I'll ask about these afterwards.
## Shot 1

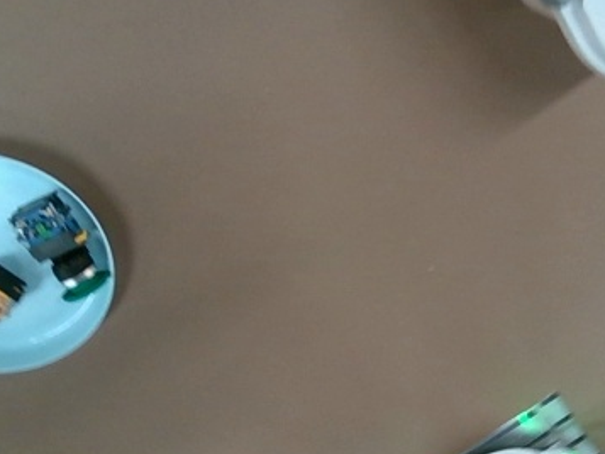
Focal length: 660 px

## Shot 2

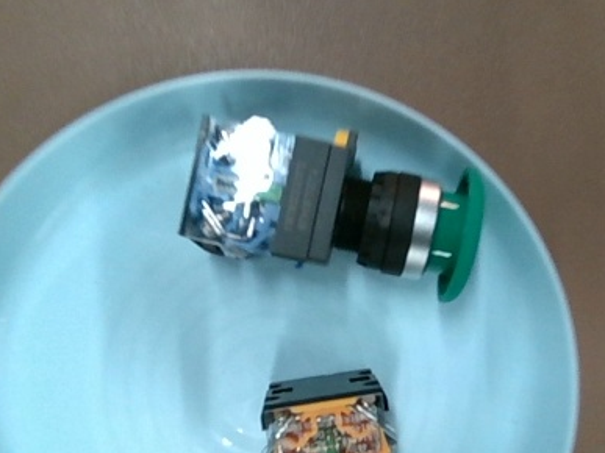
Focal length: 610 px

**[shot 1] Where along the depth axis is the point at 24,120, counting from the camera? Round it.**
~48 cm

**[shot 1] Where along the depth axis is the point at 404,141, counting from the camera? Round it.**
~53 cm

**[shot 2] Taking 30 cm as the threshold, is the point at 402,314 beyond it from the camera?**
nope

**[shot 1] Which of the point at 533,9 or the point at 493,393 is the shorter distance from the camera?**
the point at 533,9

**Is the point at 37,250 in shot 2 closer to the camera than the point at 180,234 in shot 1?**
yep

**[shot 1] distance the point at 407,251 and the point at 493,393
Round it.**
~20 cm

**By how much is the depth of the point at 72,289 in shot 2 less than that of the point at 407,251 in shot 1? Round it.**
38 cm

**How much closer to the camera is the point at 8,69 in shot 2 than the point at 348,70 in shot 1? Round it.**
30 cm

